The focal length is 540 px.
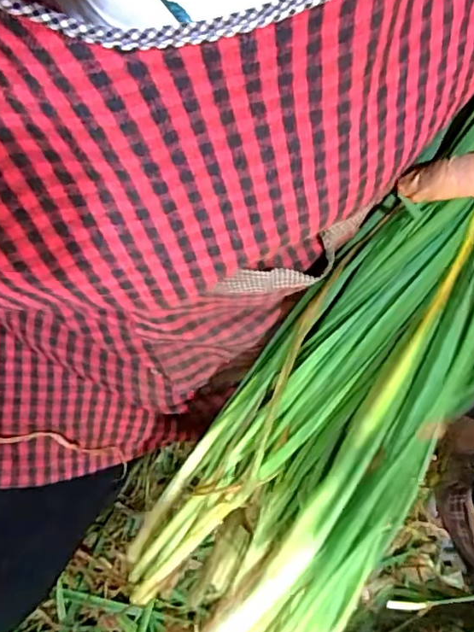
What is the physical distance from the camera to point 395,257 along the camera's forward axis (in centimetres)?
31.9

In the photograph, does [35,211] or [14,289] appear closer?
[35,211]

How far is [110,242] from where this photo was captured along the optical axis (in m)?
0.221

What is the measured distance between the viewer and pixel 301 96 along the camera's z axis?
0.187 metres

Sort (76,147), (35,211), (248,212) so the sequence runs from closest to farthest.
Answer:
1. (76,147)
2. (35,211)
3. (248,212)

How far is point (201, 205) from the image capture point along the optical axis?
218 mm

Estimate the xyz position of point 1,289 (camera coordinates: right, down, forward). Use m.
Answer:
(-0.098, -0.012, 0.234)

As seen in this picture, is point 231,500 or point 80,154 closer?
point 80,154

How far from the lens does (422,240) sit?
0.318 metres

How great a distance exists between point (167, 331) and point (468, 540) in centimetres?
55.8

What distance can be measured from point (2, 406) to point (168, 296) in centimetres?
20.3

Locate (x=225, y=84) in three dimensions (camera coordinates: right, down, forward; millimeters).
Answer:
(-4, -76, 175)

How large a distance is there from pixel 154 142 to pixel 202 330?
171 millimetres

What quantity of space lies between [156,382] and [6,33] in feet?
0.879

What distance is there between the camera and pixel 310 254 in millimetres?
326

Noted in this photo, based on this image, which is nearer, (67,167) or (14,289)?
(67,167)

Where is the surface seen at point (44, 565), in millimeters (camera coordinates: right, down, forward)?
(-151, 197, 449)

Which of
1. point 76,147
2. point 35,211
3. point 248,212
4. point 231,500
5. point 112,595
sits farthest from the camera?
point 112,595

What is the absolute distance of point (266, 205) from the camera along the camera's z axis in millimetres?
226

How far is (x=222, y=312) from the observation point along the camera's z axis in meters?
0.349

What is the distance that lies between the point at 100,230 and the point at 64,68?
7.2 cm

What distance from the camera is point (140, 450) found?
459mm

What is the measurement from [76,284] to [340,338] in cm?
15.1
